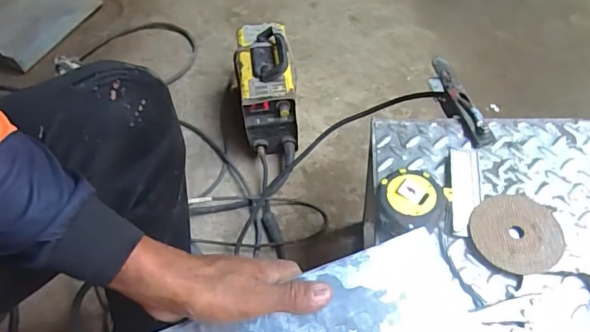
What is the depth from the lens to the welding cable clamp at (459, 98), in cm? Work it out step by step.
Opposite edges: (432, 60), (487, 145)
True span across the view ≈ 14.4 cm
Span in pixels = sqrt((487 - 432)^2 + (145 - 60)^2) = 101 px
Focal length ≈ 470 px
Depth = focal length * true span / span in pixels = 470 * 14.4 / 101 = 67.0 cm
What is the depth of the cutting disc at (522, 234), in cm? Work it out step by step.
Opposite edges: (469, 234), (563, 234)
True span across the view ≈ 10.7 cm
Span in pixels = 563 - 469 = 94 px
Depth = focal length * true span / span in pixels = 470 * 10.7 / 94 = 53.5 cm
